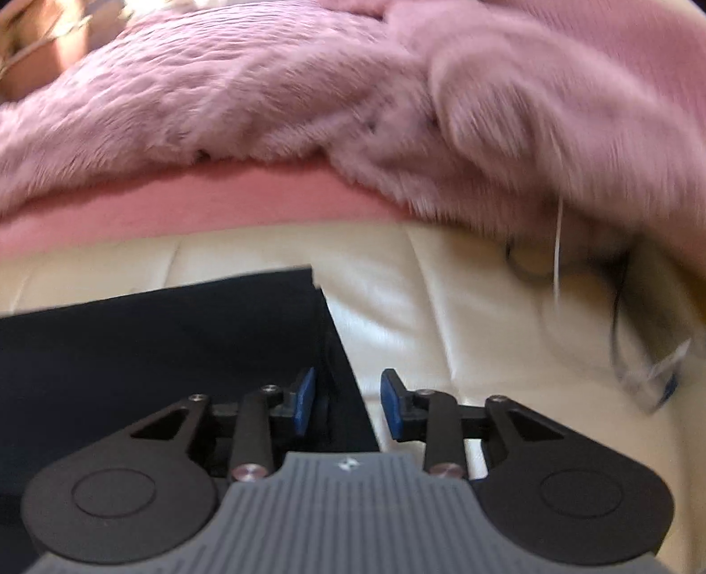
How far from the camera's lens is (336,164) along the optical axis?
29.7 centimetres

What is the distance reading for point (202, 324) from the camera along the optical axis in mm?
162

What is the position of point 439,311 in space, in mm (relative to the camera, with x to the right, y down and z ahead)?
(60, 17, 227)

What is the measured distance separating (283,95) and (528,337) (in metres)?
0.286

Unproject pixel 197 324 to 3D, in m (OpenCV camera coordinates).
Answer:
(-0.082, 0.020, 0.161)

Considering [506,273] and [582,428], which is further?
[506,273]

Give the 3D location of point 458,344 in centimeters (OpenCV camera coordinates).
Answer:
(7.0, 3.8, 21.1)

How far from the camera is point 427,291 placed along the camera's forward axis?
23.7 cm

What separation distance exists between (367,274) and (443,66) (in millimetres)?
161

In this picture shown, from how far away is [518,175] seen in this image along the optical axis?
0.594ft

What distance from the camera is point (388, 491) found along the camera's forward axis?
0.163 feet

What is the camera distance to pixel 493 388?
0.630ft

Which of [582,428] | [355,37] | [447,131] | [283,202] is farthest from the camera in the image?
[355,37]

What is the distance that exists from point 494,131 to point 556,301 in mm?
151

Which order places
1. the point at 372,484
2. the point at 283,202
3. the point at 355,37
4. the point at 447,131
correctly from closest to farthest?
the point at 372,484, the point at 447,131, the point at 283,202, the point at 355,37

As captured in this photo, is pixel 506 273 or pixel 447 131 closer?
pixel 447 131

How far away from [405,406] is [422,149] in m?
0.220

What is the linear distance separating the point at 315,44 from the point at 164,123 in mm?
172

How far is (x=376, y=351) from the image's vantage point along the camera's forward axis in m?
0.206

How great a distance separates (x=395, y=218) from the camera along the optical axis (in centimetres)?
28.4

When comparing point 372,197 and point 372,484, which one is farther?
point 372,197

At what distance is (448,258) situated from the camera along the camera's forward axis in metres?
0.257

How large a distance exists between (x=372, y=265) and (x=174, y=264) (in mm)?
162
